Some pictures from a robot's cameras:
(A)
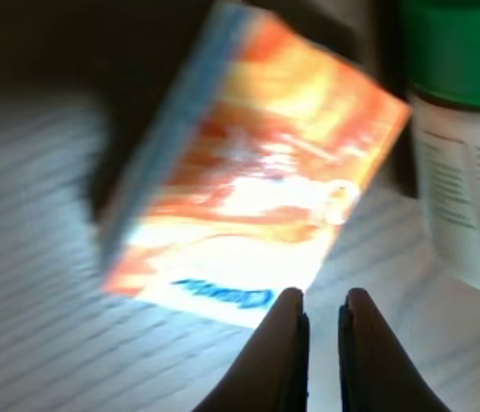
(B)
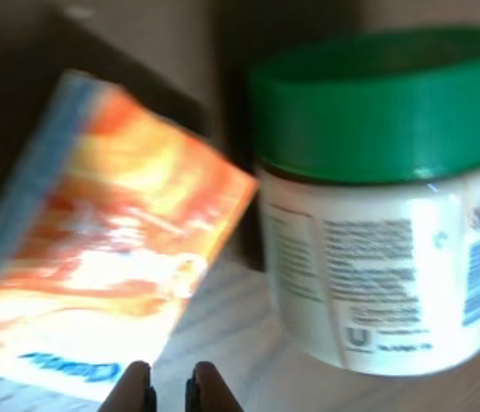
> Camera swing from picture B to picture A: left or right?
left
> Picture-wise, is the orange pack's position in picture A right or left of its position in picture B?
right
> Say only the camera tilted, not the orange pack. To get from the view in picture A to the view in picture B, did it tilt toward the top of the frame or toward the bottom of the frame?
toward the top of the frame
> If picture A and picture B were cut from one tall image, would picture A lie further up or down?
down
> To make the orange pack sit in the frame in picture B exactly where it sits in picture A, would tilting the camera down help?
yes
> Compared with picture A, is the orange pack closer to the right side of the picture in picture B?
no
